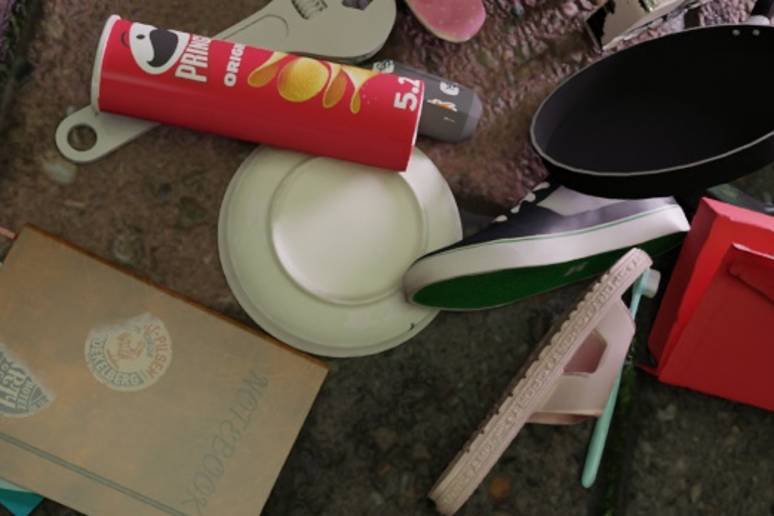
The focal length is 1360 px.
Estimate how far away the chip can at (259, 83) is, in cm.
96.1
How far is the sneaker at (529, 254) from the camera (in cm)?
101.6
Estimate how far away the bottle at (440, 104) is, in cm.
102.9
